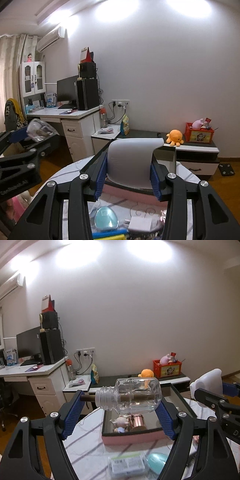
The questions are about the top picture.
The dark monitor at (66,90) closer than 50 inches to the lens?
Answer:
nope
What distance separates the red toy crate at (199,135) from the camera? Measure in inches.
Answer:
about 40 inches
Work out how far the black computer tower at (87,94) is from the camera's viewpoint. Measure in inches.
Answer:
about 50 inches
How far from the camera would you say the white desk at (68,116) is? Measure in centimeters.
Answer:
about 115 centimeters
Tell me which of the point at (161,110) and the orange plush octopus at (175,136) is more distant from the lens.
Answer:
the point at (161,110)
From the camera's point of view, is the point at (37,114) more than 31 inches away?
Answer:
yep
